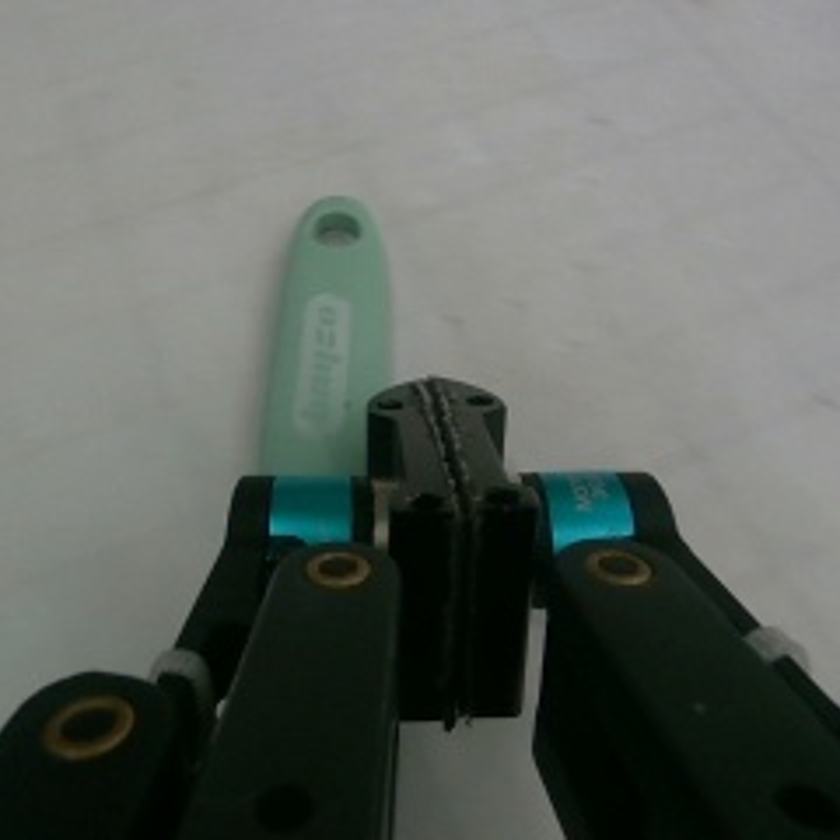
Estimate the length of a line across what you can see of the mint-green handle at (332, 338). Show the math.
Real span ≈ 1.9 cm
Opposite edges: (275, 331), (389, 345)
Span in the image = √((389 - 275)² + (345 - 331)²) = 115 px
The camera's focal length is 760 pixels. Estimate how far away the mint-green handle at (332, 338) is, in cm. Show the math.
Depth = focal length × real span / span in the image = 760 × 1.9 / 115 = 12.6 cm
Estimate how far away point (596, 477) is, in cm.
7.7
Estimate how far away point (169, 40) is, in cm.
15.8
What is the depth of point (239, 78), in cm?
15.3
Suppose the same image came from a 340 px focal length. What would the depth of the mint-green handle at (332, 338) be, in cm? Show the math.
Depth = focal length × real span / span in the image = 340 × 1.9 / 115 = 5.6 cm
